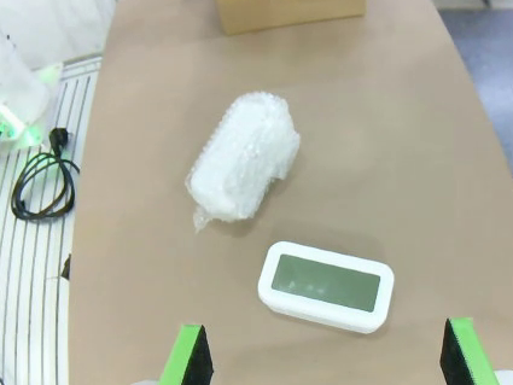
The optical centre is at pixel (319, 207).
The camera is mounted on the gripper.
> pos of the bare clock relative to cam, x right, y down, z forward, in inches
(0.3, 3.2, 17.5)
